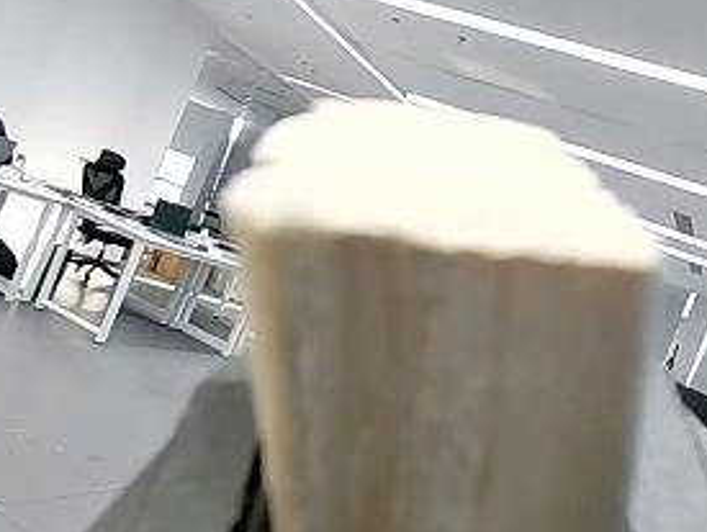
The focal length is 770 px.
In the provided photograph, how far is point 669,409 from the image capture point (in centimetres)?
6.5

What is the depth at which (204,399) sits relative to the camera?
2.88 inches

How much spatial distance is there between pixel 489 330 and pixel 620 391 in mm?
11

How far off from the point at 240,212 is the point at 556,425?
2.6 cm

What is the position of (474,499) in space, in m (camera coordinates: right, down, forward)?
(0.009, 0.018, 0.057)

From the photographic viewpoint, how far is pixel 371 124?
6.7 cm

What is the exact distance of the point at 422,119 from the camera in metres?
0.070

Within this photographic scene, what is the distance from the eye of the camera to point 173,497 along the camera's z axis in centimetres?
6.5

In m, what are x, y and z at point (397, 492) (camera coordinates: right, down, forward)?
(0.003, 0.017, 0.057)

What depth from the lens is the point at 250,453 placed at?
0.220 feet

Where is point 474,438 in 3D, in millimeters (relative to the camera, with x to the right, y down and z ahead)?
(9, 13, 55)

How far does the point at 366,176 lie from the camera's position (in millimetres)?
57

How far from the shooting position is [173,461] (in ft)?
0.223

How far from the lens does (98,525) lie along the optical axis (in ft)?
0.210
